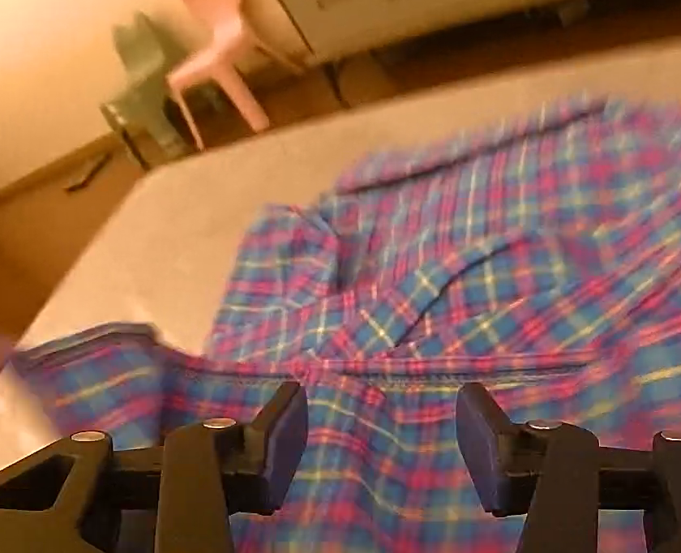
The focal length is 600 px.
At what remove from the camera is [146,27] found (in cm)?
235.2

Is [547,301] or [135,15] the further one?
[135,15]

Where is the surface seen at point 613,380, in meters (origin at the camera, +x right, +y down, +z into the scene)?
(0.109, 0.042, 0.223)

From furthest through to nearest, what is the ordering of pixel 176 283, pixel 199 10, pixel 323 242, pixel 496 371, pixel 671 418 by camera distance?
pixel 199 10
pixel 176 283
pixel 323 242
pixel 496 371
pixel 671 418

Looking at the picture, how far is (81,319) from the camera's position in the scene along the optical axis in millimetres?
555

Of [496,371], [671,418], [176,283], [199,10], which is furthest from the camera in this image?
[199,10]

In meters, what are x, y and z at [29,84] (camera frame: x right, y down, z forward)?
(-1.736, -1.050, 2.915)

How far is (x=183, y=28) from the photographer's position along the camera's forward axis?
2320mm

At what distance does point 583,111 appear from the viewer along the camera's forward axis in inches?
13.23

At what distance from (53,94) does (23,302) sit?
1229 mm

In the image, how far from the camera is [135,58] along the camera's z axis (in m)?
2.49

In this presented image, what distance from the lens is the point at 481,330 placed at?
27.4 cm

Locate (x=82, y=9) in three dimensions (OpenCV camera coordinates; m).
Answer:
(-1.201, -1.214, 2.402)

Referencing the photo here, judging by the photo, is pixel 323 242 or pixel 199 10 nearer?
pixel 323 242

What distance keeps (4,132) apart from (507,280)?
152.97 inches

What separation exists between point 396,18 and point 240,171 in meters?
1.10

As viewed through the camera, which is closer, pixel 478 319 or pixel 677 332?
pixel 677 332

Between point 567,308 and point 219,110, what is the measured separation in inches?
97.90

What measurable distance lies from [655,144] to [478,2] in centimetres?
122.9

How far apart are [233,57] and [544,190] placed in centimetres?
204.3

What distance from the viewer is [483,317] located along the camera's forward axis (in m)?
0.28

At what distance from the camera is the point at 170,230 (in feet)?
1.87

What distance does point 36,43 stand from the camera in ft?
8.71
